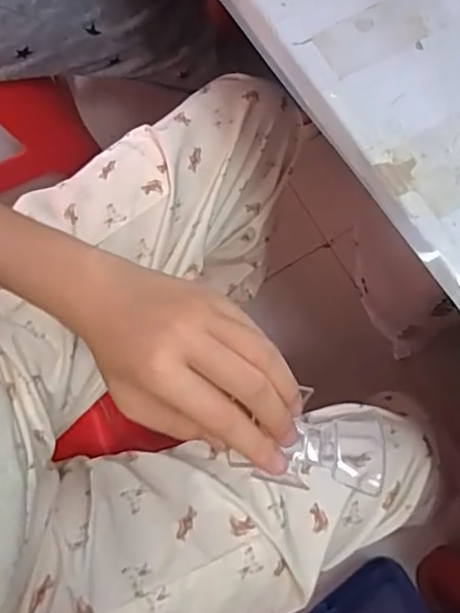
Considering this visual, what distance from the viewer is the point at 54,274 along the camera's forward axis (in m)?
0.328

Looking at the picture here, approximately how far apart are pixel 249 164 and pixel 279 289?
0.545 m

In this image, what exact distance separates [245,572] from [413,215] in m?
0.326

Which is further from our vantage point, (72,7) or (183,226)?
(72,7)

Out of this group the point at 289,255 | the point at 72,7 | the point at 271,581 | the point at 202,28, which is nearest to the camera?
the point at 271,581

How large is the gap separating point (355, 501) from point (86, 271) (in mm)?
348

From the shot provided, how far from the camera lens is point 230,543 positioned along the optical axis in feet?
1.703

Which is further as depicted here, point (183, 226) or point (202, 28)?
point (202, 28)

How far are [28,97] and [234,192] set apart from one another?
0.474 m

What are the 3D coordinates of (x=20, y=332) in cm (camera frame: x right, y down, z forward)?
(-17.3, 1.3, 51.3)

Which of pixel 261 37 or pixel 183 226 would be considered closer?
pixel 261 37

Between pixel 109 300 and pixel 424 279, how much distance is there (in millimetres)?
609

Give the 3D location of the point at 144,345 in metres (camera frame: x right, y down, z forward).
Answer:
(-0.039, 0.014, 0.282)

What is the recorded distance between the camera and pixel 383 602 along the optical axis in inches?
38.43

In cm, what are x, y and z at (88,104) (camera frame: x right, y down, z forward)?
(-27.8, -40.0, 107.9)

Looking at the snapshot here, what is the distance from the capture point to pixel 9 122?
2.720 feet

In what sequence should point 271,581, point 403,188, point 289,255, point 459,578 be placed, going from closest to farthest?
1. point 403,188
2. point 271,581
3. point 459,578
4. point 289,255

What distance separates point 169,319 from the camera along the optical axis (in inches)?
11.28

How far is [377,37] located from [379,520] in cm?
42.0

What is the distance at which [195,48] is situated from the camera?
2.599 ft

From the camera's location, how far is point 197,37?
791 mm

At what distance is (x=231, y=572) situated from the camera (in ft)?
1.699

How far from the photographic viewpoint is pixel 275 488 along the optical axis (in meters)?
0.533
